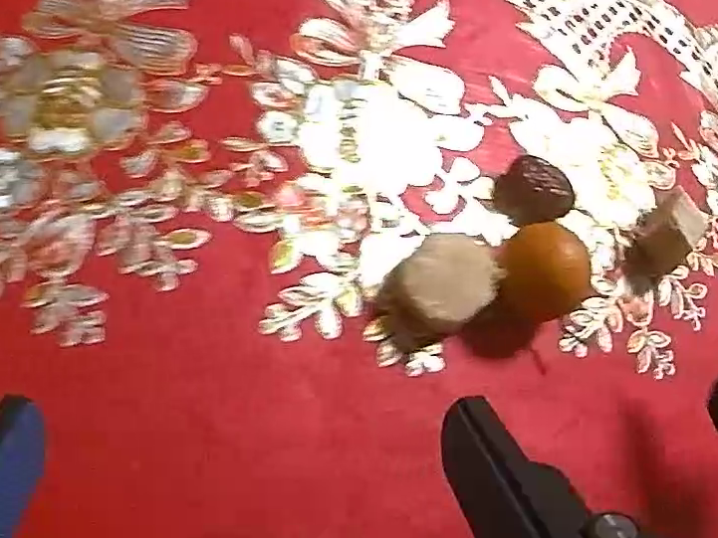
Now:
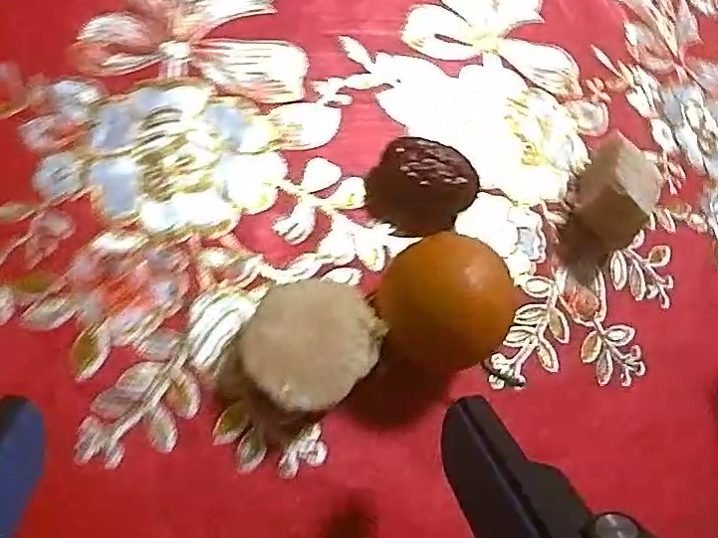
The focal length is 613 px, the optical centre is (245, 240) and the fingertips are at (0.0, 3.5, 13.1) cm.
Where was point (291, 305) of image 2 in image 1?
[442, 246]
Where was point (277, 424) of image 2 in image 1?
[413, 335]
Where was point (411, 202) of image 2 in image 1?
[525, 203]
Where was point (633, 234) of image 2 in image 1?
[680, 267]
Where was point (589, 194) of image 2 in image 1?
[652, 227]
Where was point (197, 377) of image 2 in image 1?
[361, 290]
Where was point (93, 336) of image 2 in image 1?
[289, 245]
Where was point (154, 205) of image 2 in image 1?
[346, 164]
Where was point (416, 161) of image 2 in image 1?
[535, 172]
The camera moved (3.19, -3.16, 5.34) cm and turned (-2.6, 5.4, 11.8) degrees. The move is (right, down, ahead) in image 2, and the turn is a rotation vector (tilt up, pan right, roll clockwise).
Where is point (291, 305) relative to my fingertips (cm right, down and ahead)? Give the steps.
Same point in image 1: (442, 246)
Lens distortion: small
Without the rotation = (442, 246) rotated by (2.6, -5.4, -11.8) degrees = (375, 185)
Parallax in y = 185 - 305 = -120 px
Pixels from centre = 185 - 240 = -55 px
Depth = (focal length * move down - pixels from centre * move ahead) / parallax = (613 * (-3.16) - (-55) * 5.34) / (-120) = (-1937.08 - (-293.7)) / (-120) = -1643.38 / (-120) = 13.7 cm
Right of the camera = (x - centre x) * depth / focal length = (291 - 245) * 13.7 / 613 = 1.0 cm
Down from the camera = (y - centre y) * depth / focal length = (305 - 240) * 13.7 / 613 = 1.5 cm
From the fingertips = (right, down, depth) - fingertips = (1.0, 1.5, 13.7) - (0.0, 3.5, 13.1) = (1.0, -2.0, 0.6) cm
Between the fingers? maybe
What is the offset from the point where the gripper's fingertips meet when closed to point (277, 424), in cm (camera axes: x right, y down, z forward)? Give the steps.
Same point in image 1: (413, 335)
Lens distortion: small
Without the rotation = (413, 335) rotated by (2.6, -5.4, -11.8) degrees = (365, 276)
Parallax in y = 276 - 424 = -148 px
Pixels from centre = 276 - 240 = 36 px
Depth = (focal length * move down - pixels from centre * move ahead) / parallax = (613 * (-3.16) - 36 * 5.34) / (-148) = (-1937.08 - 192.24) / (-148) = -2129.32 / (-148) = 14.4 cm
Right of the camera ~ 0.8 cm
Down from the camera ~ 4.5 cm
From the fingertips = (right, down, depth) - fingertips = (0.8, 4.5, 14.4) - (0.0, 3.5, 13.1) = (0.8, 1.0, 1.3) cm
Between the fingers? maybe
